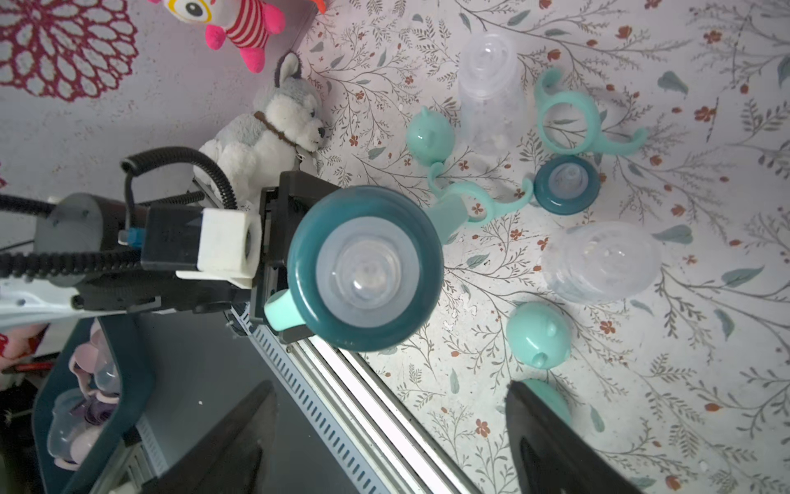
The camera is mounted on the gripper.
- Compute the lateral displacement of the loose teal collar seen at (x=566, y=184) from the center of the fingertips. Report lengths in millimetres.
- Right 195 millimetres.
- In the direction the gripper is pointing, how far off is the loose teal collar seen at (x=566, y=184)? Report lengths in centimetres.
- About 24.5 centimetres.
